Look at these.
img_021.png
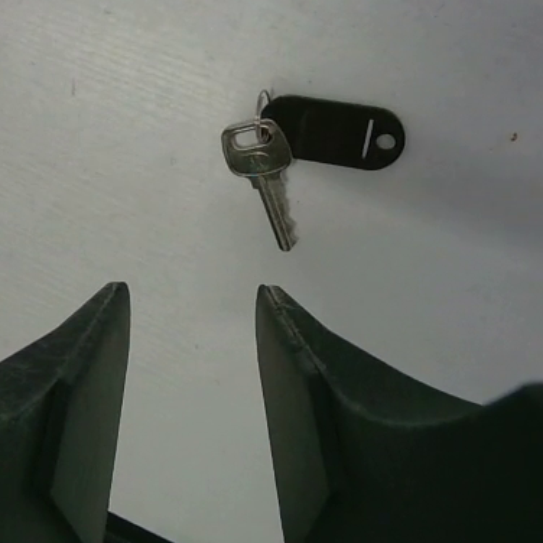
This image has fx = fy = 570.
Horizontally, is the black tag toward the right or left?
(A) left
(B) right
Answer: B
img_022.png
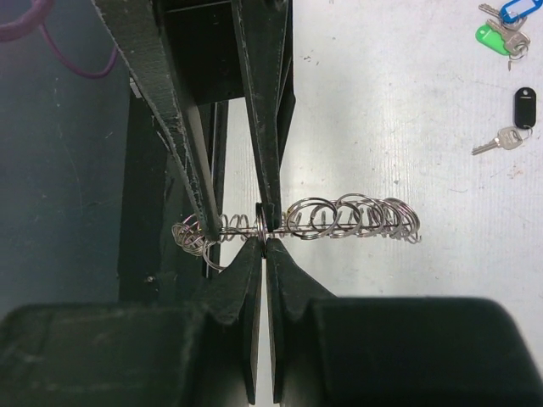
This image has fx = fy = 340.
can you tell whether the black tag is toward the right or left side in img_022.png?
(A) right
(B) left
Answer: A
